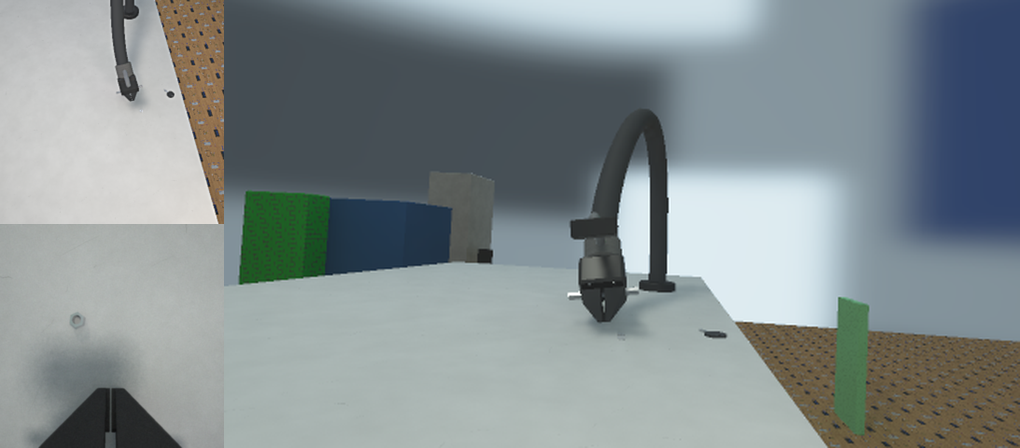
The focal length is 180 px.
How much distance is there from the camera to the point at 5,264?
0.452 feet

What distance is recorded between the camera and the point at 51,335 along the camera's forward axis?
128 millimetres

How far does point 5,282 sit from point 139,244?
0.106 m

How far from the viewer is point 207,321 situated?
0.114 m

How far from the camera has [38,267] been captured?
0.439 ft

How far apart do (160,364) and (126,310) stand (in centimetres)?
4.3

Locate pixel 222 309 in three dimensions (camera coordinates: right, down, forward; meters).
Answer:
(0.072, -0.017, 0.114)

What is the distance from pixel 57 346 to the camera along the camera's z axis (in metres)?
0.127

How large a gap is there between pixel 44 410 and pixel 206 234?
165 millimetres

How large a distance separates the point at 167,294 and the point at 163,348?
3.7 centimetres

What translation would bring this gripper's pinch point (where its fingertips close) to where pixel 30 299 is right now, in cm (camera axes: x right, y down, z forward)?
(-6.1, -6.1, 2.4)

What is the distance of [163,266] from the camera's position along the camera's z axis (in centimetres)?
12.1

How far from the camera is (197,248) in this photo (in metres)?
0.119

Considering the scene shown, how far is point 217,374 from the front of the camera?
111 mm

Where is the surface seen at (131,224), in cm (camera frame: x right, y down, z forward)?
(1.4, -8.0, 12.6)

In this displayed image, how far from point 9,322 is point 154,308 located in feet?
0.355

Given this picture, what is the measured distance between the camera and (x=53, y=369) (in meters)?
0.126

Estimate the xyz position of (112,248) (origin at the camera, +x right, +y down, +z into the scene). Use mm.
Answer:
(1, -63, 127)
